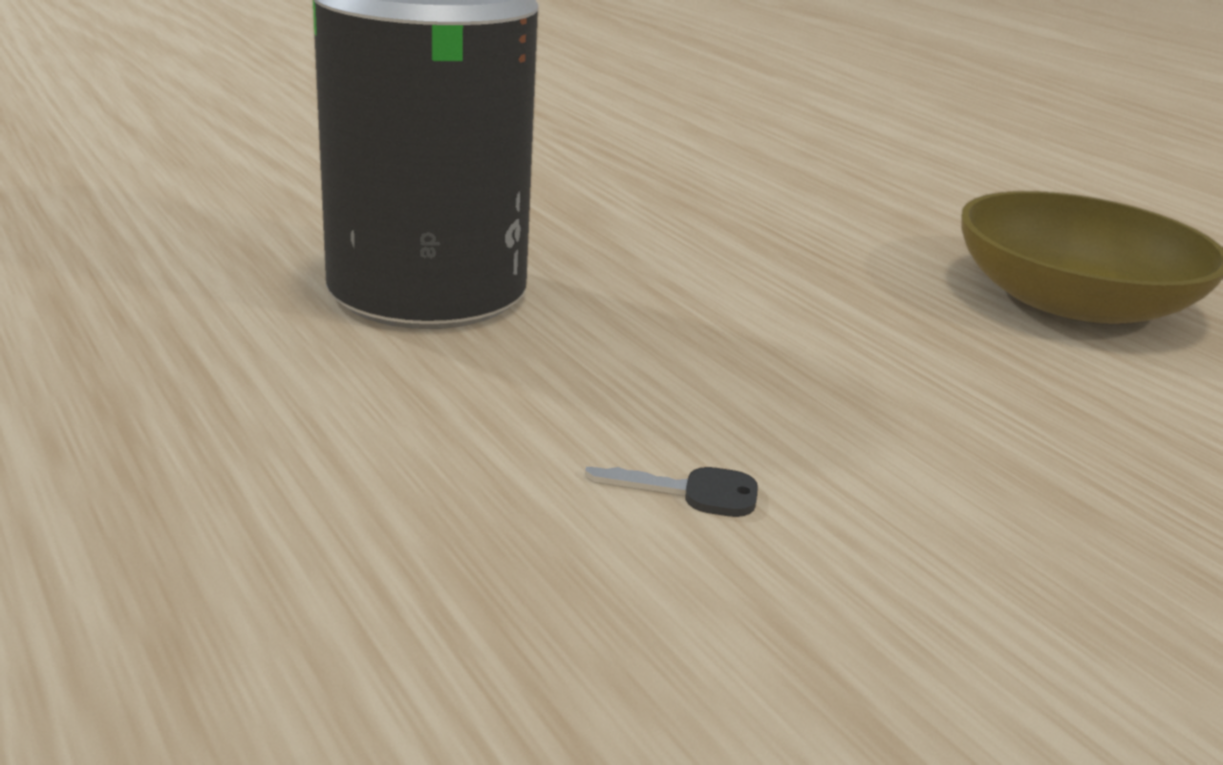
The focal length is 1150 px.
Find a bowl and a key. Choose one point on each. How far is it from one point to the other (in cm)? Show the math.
Bowl: at (1089, 250), depth ≈ 49.8 cm
Key: at (697, 489), depth ≈ 32.2 cm
Offset in the image plane ≈ 20.2 cm
Depth offset = 49.8 - 32.2 = 17.6 cm
Total distance = √(offset in the image plane² + depth offset²) = √(20.2² + 17.6²) = 26.8 cm
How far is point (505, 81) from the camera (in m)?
0.373
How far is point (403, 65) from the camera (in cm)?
35.7
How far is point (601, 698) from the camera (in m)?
0.252
